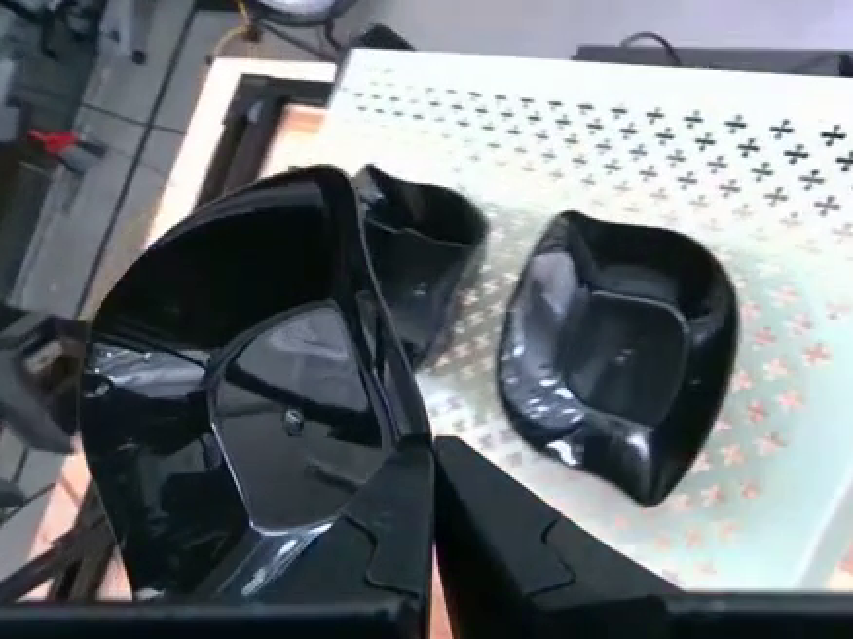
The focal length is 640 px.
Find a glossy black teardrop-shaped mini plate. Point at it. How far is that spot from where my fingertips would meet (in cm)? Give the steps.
Where the fingertips would meet: pixel (440, 459), depth ≈ 10.9 cm
Glossy black teardrop-shaped mini plate: pixel (620, 339), depth ≈ 23.8 cm
Forward = object depth - fingertip depth = 23.8 - 10.9 = 12.9 cm
Right of the fingertips ≈ 8.0 cm
Down from the fingertips ≈ -2.3 cm
Distance = √(forward² + right² + down²) = √(12.9² + 8.0² + (-2.3)²) = 15.4 cm
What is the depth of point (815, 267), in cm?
20.6
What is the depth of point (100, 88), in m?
3.35
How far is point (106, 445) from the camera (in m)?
0.15
